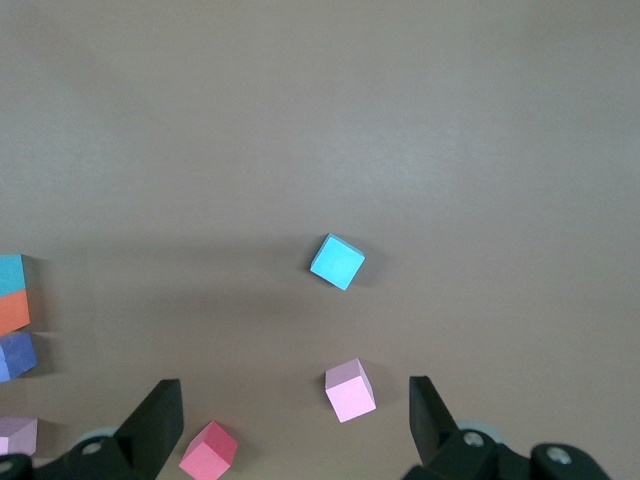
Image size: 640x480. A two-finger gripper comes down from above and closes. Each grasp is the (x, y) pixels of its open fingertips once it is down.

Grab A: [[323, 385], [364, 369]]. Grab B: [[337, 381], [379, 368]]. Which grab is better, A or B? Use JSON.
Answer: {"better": "A", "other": "finger_hits_object"}

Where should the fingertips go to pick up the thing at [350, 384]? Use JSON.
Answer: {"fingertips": [[326, 398], [372, 379]]}

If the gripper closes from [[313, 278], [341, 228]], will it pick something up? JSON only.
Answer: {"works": true}

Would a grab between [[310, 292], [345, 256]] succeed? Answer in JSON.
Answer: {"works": false, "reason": "finger_hits_object"}

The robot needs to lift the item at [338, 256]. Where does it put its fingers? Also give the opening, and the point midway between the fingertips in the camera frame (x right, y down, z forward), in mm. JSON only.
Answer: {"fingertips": [[314, 246], [359, 273]], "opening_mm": 82, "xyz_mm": [23, 28, 598]}

